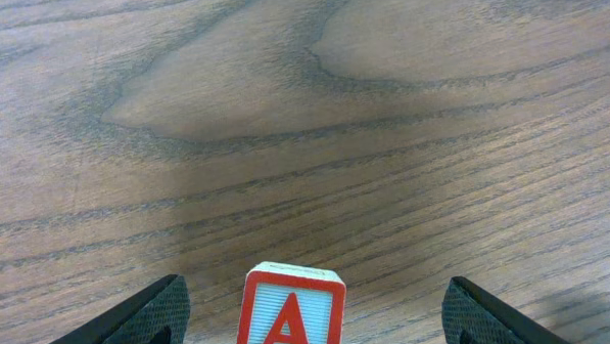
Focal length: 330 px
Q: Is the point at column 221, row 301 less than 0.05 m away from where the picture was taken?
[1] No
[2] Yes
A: 1
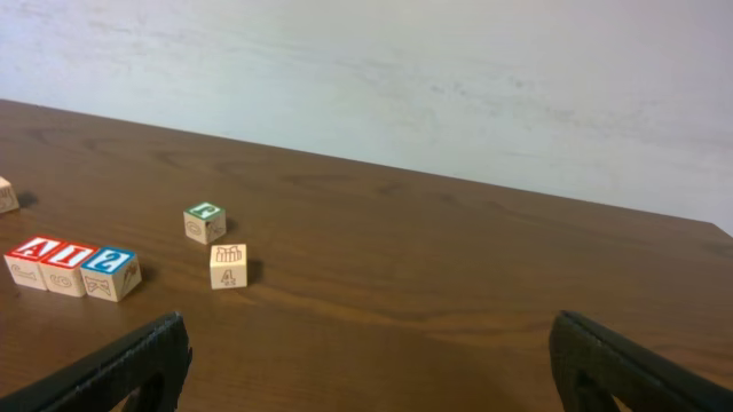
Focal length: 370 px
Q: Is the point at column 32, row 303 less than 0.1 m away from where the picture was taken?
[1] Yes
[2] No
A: 2
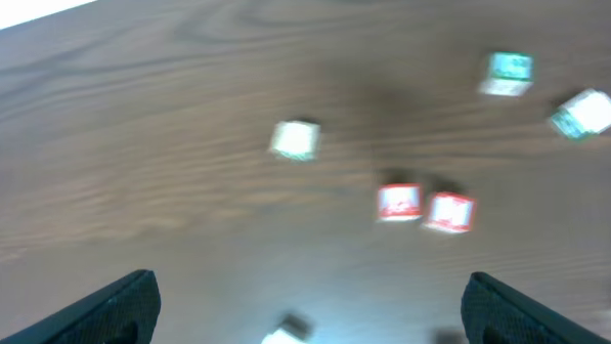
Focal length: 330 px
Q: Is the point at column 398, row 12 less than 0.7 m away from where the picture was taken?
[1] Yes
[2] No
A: 1
